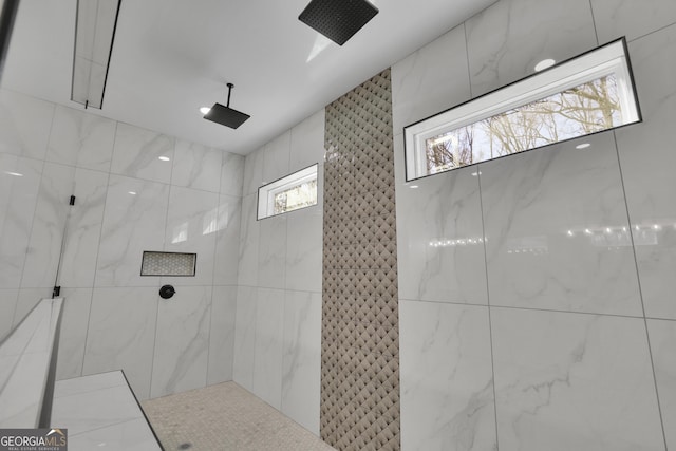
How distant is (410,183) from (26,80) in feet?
10.3

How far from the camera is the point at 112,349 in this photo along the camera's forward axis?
9.87 ft

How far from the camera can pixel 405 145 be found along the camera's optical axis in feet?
7.09

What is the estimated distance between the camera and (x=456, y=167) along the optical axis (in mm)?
1953

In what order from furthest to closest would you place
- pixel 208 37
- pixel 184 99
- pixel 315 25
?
pixel 184 99 > pixel 208 37 > pixel 315 25

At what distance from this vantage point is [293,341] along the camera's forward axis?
294 centimetres

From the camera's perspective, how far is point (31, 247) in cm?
265

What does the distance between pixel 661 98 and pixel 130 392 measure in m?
2.39

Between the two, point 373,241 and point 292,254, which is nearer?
point 373,241

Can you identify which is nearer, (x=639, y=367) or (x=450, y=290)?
(x=639, y=367)

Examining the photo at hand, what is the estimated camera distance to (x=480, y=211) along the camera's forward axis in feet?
5.76

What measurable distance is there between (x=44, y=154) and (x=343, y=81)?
2687 mm

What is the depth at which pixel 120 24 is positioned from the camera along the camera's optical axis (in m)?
1.99

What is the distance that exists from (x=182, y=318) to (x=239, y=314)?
62 centimetres

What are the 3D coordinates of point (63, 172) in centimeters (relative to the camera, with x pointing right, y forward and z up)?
(-250, 289, 48)

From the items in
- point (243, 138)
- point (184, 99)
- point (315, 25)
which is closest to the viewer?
point (315, 25)

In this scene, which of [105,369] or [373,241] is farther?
[105,369]

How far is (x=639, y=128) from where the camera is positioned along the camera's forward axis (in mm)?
1313

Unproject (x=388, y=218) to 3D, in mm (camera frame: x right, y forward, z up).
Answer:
(351, 2219, 52)

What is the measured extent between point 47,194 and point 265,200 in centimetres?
195

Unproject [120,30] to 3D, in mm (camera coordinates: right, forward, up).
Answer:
(-1397, 2039, 1258)

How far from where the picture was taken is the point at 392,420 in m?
2.02

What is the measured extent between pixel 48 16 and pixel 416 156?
96.7 inches
